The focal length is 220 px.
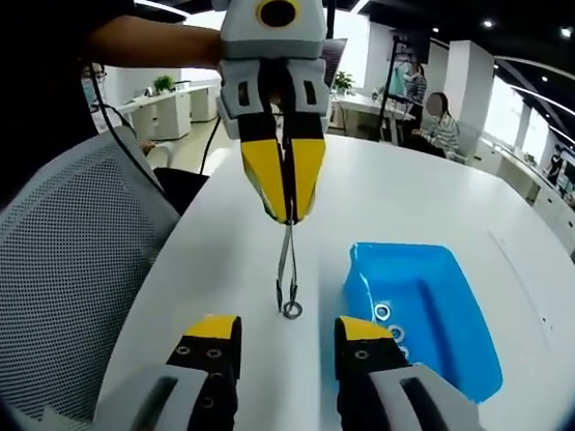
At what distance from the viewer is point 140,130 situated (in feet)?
9.112

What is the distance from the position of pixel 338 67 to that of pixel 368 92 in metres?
3.630

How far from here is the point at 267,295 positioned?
0.666 ft

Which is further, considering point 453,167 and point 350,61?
point 350,61

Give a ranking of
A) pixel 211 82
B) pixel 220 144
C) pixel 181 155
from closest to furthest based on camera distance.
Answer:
1. pixel 181 155
2. pixel 220 144
3. pixel 211 82

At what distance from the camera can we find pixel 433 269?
0.202 meters

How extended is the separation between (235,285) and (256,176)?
0.447ft

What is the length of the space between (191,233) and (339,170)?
0.322 m

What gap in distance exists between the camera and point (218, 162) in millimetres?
2188

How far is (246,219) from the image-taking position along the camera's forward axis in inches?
11.71

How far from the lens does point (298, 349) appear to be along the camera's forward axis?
0.524 feet

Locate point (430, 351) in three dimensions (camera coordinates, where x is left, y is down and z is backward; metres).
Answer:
(-0.137, 0.130, -0.146)

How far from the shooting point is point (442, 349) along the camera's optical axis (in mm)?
144

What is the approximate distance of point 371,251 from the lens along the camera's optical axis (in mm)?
194

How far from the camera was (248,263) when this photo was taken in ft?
0.770

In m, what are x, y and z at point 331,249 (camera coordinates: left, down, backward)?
(-0.053, 0.041, -0.261)

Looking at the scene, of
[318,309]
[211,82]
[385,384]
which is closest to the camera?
[385,384]

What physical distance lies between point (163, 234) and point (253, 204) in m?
0.140

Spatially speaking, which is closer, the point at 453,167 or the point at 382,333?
the point at 382,333

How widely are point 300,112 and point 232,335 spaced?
131 millimetres

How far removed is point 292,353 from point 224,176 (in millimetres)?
328

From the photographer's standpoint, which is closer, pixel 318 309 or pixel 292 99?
pixel 292 99

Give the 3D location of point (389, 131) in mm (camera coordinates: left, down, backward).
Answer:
(-1095, -922, -2072)
